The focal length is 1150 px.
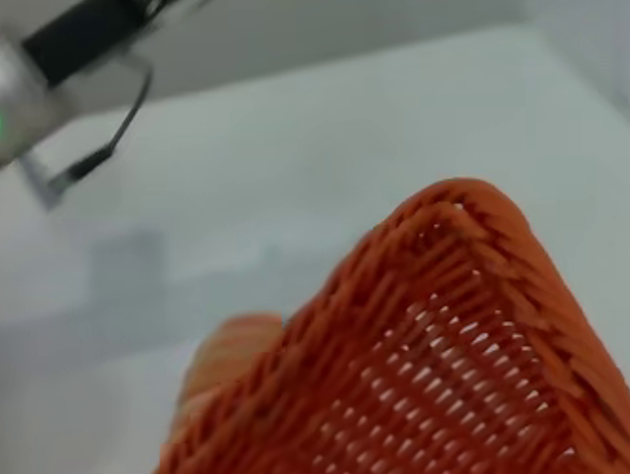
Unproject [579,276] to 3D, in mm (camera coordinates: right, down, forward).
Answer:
(151, 23, 651)

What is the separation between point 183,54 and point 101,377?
66.0 centimetres

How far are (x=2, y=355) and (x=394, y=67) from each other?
0.409 m

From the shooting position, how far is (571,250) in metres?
0.675

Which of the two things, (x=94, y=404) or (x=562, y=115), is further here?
(x=562, y=115)

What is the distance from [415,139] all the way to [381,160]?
3.4 centimetres

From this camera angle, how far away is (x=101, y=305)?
28.88 inches

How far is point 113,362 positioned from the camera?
0.680m

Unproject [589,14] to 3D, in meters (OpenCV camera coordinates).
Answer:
(0.192, -0.157, 0.794)

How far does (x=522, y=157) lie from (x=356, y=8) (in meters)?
0.556

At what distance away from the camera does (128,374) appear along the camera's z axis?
66.8cm

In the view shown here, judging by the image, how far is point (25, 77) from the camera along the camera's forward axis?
1.894 ft

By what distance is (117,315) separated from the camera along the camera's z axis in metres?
0.720

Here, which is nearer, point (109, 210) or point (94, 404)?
point (94, 404)

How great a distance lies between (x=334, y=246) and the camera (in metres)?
0.742

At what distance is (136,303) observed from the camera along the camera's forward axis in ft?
2.392

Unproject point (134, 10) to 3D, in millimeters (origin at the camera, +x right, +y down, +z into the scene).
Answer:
(-91, -115, 591)

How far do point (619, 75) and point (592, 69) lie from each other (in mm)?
45

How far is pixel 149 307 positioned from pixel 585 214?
27.5 centimetres

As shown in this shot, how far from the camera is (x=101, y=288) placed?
751mm
